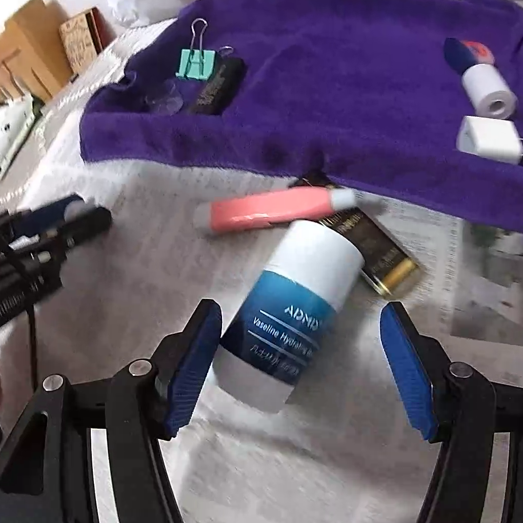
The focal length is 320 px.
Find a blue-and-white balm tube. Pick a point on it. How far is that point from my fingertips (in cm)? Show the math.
Where the fingertips would meet: at (305, 312), depth ≈ 12.9 cm
Blue-and-white balm tube: at (277, 329), depth ≈ 10.5 cm
Forward = object depth − fingertip depth = 10.5 − 12.9 = -2.4 cm
Right of the fingertips ≈ -1.0 cm
Down from the fingertips ≈ -0.1 cm
Distance = √(forward² + right² + down²) = √((-2.4)² + (-1.0)² + (-0.1)²) = 2.6 cm
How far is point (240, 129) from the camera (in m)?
0.155
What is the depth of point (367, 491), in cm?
9.5
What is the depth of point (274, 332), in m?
0.105
